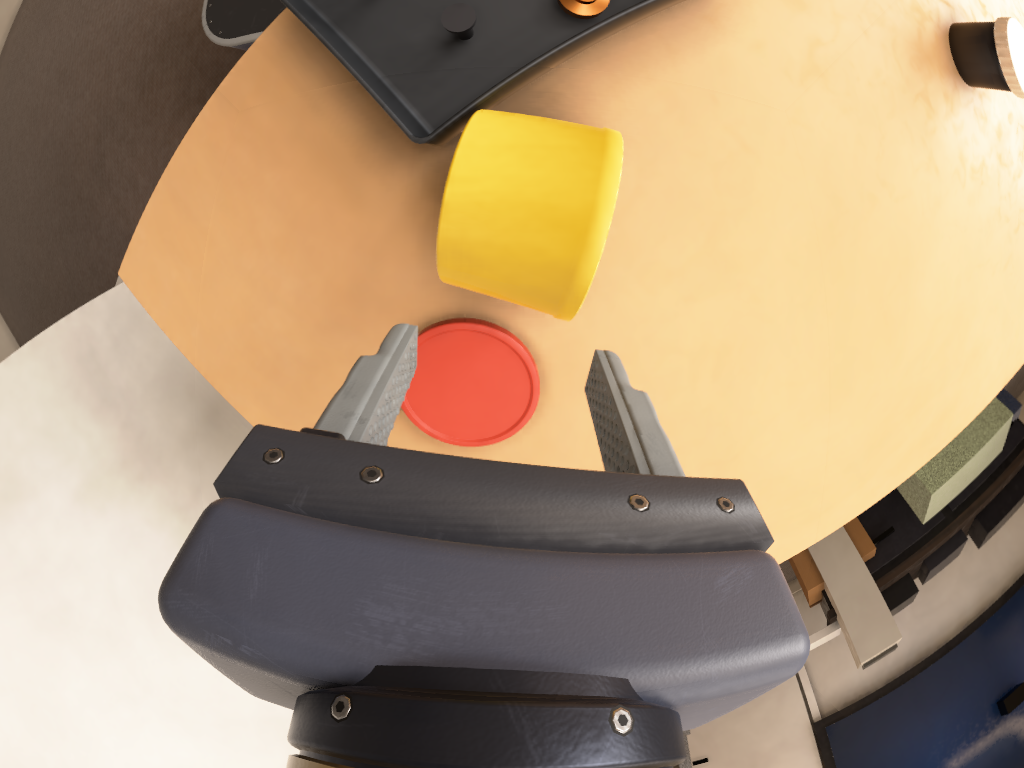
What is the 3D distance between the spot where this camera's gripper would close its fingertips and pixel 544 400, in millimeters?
149

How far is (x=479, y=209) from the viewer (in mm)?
149

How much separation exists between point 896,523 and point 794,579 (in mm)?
890

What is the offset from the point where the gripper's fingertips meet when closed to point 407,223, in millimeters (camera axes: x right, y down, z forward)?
(-63, -92, 75)

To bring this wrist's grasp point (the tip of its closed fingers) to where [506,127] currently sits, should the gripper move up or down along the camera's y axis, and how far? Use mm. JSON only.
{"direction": "up", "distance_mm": 97}

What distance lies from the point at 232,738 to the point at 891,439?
1.401 m

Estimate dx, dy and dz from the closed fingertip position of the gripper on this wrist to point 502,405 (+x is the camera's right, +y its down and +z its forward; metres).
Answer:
(-0.004, 0.027, 0.139)

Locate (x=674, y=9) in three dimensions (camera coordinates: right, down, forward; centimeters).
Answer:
(10.0, -23.0, 15.7)

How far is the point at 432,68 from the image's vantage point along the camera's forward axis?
7.22 inches

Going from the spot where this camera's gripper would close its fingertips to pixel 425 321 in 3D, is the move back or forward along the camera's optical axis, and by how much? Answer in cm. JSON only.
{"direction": "forward", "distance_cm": 11.1}

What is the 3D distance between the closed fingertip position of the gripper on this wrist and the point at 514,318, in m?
0.115

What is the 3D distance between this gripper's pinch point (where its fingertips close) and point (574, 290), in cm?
4.1

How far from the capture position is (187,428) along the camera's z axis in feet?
3.056

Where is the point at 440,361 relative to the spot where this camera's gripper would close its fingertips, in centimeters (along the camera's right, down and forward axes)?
(-4.7, -0.5, 11.9)

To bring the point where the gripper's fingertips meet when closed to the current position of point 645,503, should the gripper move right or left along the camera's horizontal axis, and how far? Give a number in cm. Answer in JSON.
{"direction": "right", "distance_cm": 2.9}

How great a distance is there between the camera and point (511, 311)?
0.270 m

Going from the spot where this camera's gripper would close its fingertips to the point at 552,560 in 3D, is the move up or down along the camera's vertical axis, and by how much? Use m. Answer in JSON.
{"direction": "down", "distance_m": 0.038}

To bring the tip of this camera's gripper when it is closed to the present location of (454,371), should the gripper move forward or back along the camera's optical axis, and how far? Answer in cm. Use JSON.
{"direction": "forward", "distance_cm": 12.4}

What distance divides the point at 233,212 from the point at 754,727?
297.8cm

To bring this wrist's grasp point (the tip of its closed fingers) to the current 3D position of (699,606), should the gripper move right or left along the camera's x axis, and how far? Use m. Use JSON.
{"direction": "right", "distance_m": 0.033}
